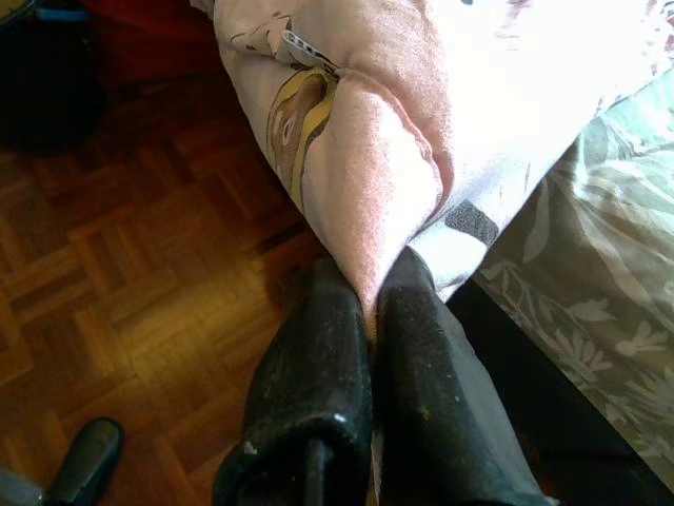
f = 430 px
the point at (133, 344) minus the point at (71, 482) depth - 128 millimetres
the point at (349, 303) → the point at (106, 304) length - 795 millimetres
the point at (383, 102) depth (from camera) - 81 millimetres
